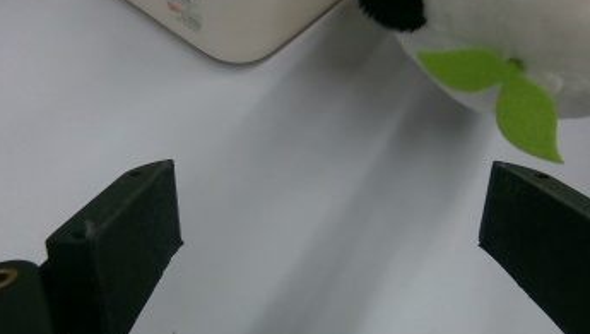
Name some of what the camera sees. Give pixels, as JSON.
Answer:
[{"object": "panda", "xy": [536, 0]}]

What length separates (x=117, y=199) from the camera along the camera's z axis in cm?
7.7

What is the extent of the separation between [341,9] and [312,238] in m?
0.188

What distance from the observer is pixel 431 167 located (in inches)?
9.10

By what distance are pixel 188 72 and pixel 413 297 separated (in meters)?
0.187

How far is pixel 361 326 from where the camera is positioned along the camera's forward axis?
18.1 centimetres

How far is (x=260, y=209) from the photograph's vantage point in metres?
0.202

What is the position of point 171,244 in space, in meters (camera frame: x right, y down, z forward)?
(-0.032, 0.020, 0.097)

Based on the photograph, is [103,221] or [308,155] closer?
[103,221]

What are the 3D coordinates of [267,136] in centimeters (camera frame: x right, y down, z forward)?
(-1.6, -1.9, 22.4)

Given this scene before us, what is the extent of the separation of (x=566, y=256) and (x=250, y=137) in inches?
6.94

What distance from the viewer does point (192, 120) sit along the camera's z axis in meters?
0.222

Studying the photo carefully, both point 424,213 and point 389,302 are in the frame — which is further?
point 424,213

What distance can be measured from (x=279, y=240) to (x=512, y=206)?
0.439ft

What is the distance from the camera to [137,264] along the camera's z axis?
0.079 m

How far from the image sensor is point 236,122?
8.89 inches

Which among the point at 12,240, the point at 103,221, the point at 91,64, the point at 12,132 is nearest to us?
the point at 103,221

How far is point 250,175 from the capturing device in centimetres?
21.0
